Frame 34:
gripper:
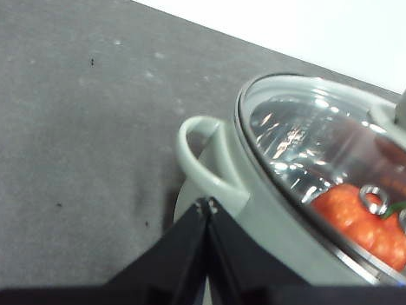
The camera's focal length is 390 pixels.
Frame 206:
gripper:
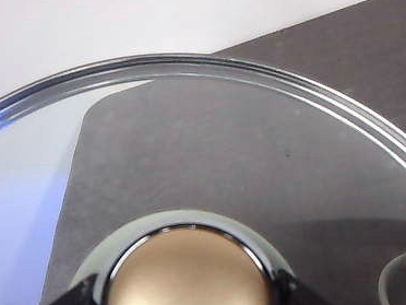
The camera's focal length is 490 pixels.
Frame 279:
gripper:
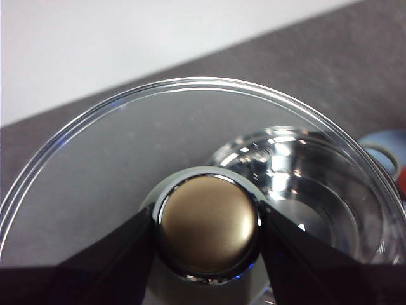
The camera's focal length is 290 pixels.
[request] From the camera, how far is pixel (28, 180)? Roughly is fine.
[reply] about 15 cm
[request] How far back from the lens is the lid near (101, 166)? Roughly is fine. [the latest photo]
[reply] about 63 cm
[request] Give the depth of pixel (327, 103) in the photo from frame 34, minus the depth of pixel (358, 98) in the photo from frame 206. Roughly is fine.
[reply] -31 cm
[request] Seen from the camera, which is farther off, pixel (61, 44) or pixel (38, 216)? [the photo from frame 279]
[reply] pixel (61, 44)
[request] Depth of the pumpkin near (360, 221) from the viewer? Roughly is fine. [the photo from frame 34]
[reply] about 29 cm
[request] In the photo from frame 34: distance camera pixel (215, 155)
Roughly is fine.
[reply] about 26 cm
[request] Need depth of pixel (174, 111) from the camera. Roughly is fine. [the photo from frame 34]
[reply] about 50 cm
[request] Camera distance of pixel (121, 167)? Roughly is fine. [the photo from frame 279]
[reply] about 62 cm
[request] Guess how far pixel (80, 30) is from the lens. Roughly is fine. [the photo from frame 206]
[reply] about 83 cm
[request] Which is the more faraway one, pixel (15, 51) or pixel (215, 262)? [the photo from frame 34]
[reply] pixel (15, 51)
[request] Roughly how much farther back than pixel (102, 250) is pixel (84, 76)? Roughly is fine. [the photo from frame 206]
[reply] about 4 cm
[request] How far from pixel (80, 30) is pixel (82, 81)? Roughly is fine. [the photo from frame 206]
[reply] about 71 cm
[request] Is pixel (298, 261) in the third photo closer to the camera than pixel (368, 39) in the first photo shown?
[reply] yes
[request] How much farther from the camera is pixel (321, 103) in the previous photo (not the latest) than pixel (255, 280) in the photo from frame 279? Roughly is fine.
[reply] 6 cm
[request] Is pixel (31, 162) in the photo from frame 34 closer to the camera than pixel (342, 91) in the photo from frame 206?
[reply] yes
